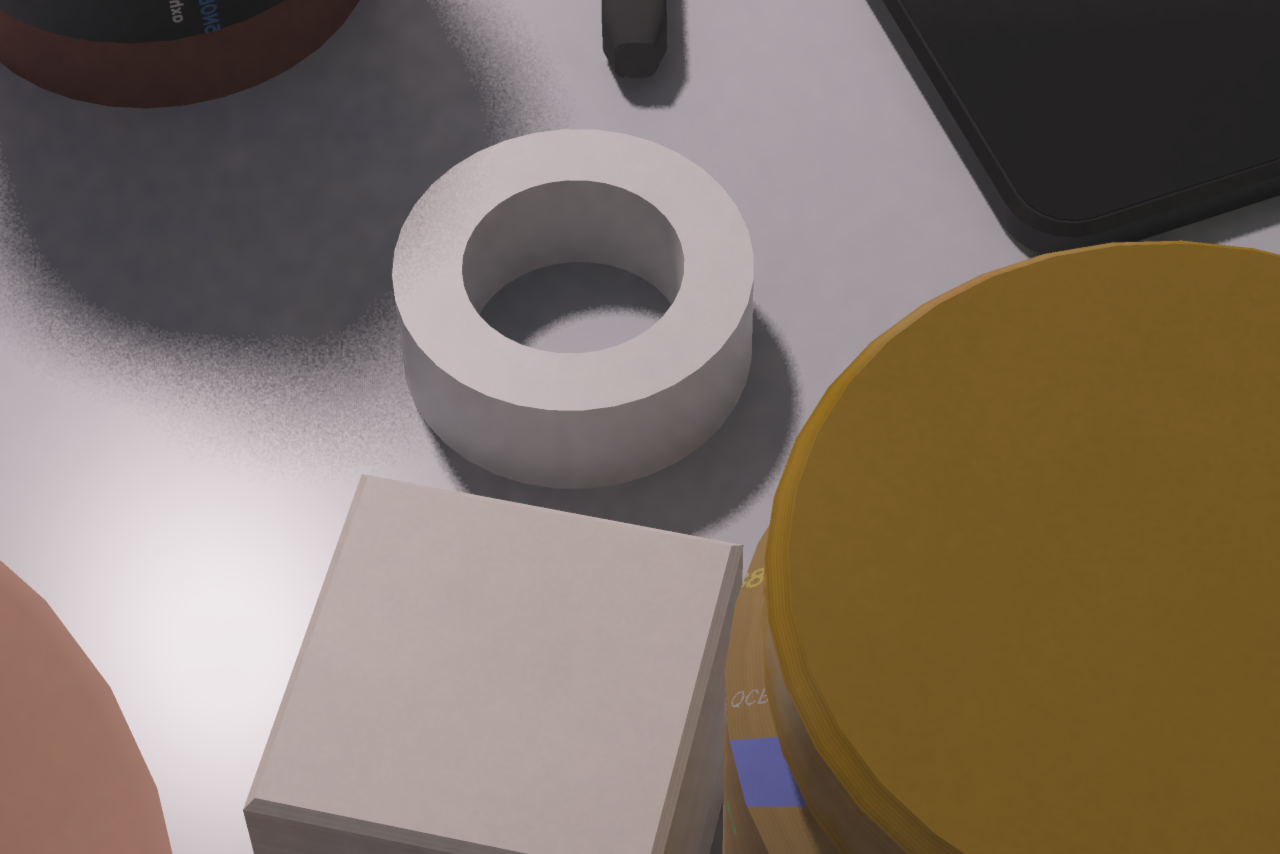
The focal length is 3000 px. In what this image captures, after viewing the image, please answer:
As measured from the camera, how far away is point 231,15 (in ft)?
1.518

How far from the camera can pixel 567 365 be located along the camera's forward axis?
0.419 meters

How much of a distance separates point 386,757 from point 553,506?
8.6 centimetres

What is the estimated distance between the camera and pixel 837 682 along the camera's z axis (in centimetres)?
24.3

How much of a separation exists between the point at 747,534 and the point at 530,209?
5.9 centimetres

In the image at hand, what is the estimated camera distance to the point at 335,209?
46.2 cm

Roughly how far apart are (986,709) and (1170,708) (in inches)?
0.58

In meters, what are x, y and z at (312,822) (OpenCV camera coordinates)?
(-0.038, 0.046, 0.345)

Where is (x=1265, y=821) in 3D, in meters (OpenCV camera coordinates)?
(0.049, 0.031, 0.235)

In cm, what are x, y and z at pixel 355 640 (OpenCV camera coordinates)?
(-3.4, 2.6, 35.8)

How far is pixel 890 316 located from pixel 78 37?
0.435 feet

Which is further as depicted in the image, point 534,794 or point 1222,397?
point 534,794

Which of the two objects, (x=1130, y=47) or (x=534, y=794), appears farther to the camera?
(x=1130, y=47)

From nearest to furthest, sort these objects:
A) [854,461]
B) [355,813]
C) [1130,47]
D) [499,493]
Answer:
[854,461], [355,813], [499,493], [1130,47]

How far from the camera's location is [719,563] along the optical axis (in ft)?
1.194

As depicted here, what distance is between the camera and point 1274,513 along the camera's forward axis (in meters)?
0.252

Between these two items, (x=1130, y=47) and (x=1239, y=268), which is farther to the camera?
(x=1130, y=47)

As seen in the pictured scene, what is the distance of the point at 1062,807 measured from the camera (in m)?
0.236

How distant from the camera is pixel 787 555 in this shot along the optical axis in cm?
25.0

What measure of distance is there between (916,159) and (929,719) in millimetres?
235

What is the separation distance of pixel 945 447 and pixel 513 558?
117 millimetres

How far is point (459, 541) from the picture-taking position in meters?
0.367

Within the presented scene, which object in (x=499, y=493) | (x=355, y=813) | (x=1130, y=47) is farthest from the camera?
(x=1130, y=47)
